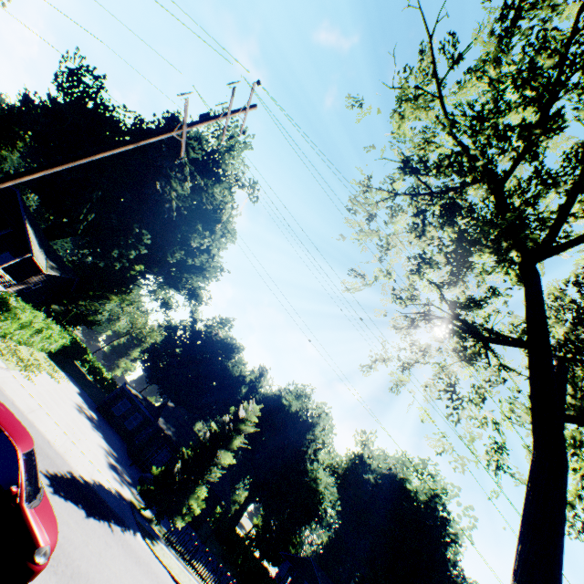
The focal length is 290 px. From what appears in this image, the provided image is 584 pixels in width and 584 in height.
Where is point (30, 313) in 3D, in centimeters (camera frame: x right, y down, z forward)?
(-1682, 138, 1878)

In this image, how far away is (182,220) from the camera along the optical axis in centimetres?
3906

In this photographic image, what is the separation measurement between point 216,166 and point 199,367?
34802 mm

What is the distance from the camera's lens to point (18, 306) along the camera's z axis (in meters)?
17.0

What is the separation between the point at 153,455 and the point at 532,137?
3454 centimetres

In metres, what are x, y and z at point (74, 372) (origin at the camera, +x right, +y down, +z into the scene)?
(-27.41, 10.17, 36.78)

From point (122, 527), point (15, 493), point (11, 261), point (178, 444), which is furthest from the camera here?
point (178, 444)

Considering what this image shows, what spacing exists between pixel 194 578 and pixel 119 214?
3261 centimetres

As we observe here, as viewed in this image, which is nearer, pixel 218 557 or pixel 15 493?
pixel 15 493

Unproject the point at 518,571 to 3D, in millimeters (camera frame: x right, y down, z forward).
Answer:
(3476, 4288, 4477)

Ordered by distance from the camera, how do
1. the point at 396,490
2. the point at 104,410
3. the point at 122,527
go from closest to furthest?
the point at 122,527 < the point at 104,410 < the point at 396,490

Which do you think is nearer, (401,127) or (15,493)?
(15,493)

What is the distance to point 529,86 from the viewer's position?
6480 millimetres

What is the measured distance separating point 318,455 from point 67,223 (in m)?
48.0

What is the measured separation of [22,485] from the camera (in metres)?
5.78

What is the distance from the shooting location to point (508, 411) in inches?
445

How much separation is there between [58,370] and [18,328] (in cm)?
1113

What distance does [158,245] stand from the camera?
41.1 metres

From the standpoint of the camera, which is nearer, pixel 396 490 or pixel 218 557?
pixel 218 557

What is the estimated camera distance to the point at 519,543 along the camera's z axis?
4762 mm

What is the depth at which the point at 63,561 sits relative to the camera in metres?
7.85

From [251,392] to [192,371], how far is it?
16.1m

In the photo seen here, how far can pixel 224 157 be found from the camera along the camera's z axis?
38750mm
